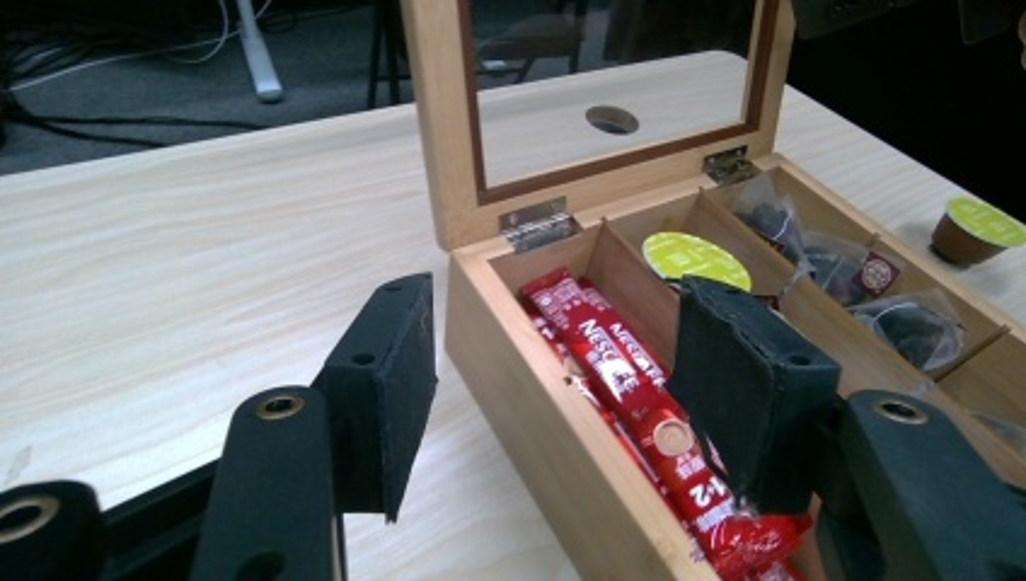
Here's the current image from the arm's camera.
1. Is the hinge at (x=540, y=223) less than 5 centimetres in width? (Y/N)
Y
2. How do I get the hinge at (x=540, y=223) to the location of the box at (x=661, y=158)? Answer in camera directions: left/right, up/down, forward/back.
right 6.7 centimetres / up 3.9 centimetres / forward 2.8 centimetres
